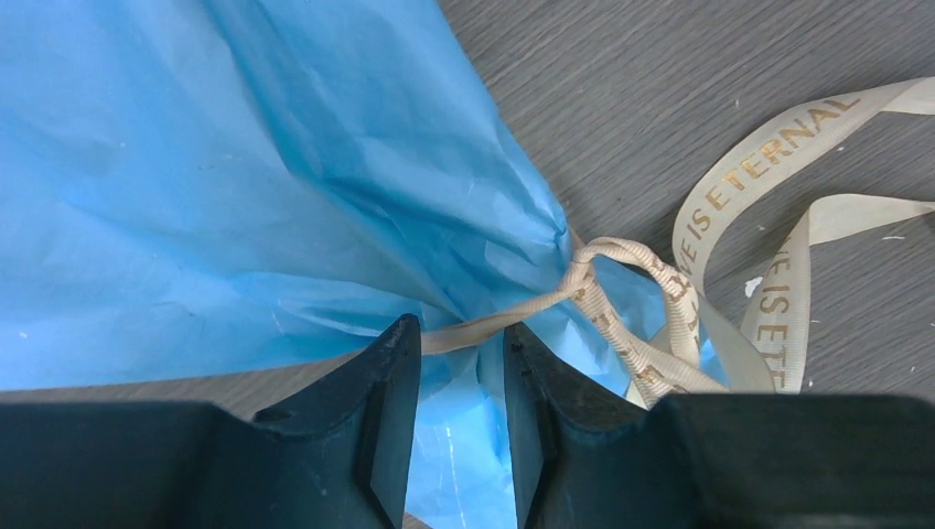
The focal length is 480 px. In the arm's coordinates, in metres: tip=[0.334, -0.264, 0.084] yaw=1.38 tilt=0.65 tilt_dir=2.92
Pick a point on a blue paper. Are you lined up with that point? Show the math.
Blue paper: at (273, 187)
Spot straight below the gripper: (459, 306)
Error right in the image ≈ -0.074 m
Error up in the image ≈ 0.040 m
Image right, in the arm's axes = (cos(yaw), sin(yaw)) = (cos(1.38), sin(1.38)) = (0.190, 0.982)
Image up, in the arm's axes = (-sin(yaw), cos(yaw)) = (-0.982, 0.190)
Move = error right * image right + error up * image up = -0.074 * (0.190, 0.982) + 0.040 * (-0.982, 0.190) = (-0.053, -0.065) m
New position = tip + move = (0.334, -0.264) + (-0.053, -0.065) = (0.281, -0.329) m
Distance to move = sqrt((-0.053)^2 + (-0.065)^2) = 0.084 m
Lined up (within 0.02 m)? 0.084 >= 0.02, so no
